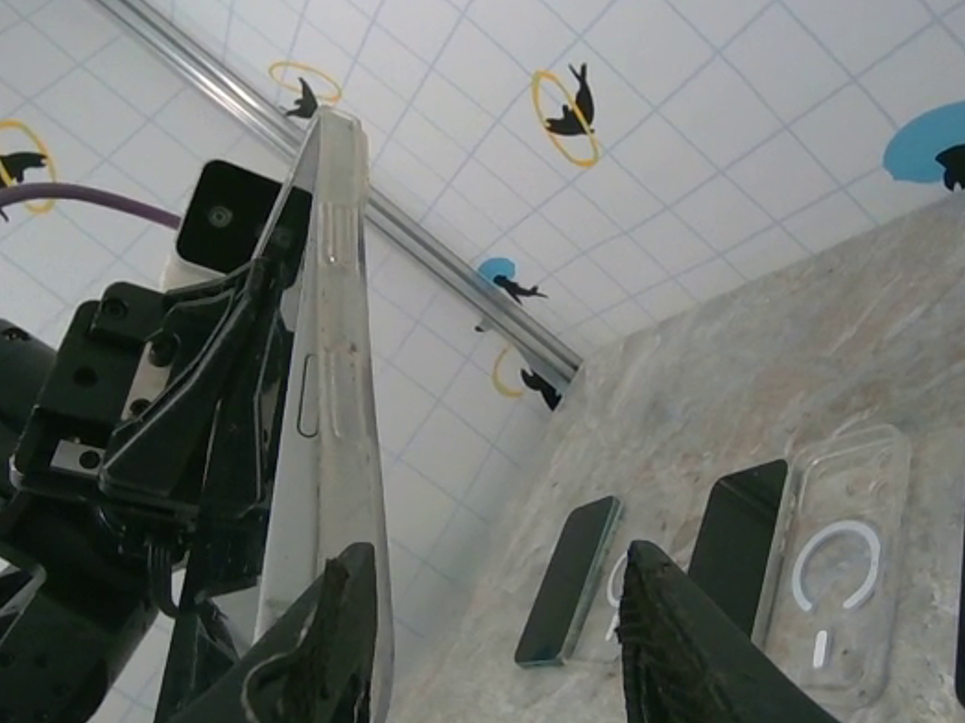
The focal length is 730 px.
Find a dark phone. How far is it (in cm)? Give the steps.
Pixel: (567, 585)
Edges: (538, 664), (601, 498)
Size in the image = sqrt((601 - 538)**2 + (664 - 498)**2) = 178 px
True size ~ 14.7 cm
Depth = focal length * true size / size in the image = 730 * 14.7 / 178 = 60.3 cm
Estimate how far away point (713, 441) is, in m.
0.56
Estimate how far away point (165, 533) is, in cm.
25.3
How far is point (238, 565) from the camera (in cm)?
20.7
